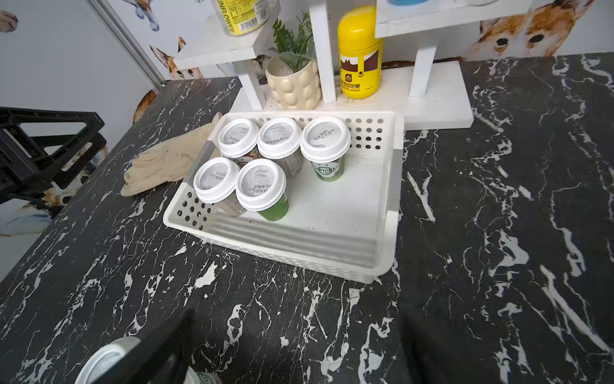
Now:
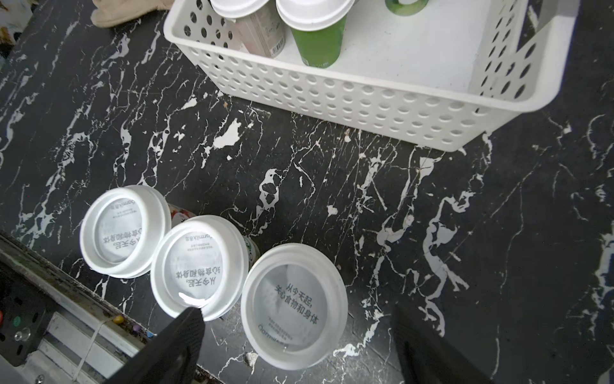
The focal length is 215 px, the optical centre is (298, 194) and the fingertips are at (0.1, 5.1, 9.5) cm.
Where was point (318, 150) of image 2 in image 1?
[273, 286]
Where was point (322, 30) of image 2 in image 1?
[267, 209]
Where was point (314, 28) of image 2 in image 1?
[260, 209]
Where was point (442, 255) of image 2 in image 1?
[375, 382]
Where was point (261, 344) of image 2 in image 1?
out of view
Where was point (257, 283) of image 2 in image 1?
out of view
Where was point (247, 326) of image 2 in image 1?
out of view
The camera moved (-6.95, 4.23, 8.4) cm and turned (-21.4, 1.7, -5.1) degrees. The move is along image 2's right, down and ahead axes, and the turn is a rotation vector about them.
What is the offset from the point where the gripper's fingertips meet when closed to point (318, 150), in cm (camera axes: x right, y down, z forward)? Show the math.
In image 1: (273, 286)
Lens distortion: small
Without the rotation = (273, 286) rotated by (21.4, -1.7, 5.1) degrees = (265, 198)
Parallax in x = 265 − 318 = -53 px
Pixels from centre = 265 − 298 = -33 px
Depth = (focal length × move right − pixels from centre × move ahead) ÷ parallax = (215 × (-6.95) − (-33) × 8.4) ÷ (-53) = (-1494.25 − (-277.2)) ÷ (-53) = -1217.05 ÷ (-53) = 23.0 cm
Right of the camera ≈ 2.2 cm
Down from the camera ≈ -4.4 cm
Offset = (right, down, depth) − fingertips = (2.2, -4.4, 23.0) − (0.1, 5.1, 9.5) = (2.1, -9.5, 13.5) cm
Between the fingers? no
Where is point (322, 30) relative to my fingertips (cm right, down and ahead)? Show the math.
In image 1: (267, 209)
Lens distortion: small, but non-square pixels can throw off triangulation
Depth by eye ≈ 19.2 cm
Right of the camera ≈ 2.2 cm
Down from the camera ≈ -13.6 cm
Offset = (right, down, depth) − fingertips = (2.2, -13.6, 19.2) − (0.1, 5.1, 9.5) = (2.1, -18.7, 9.7) cm
Between the fingers? no
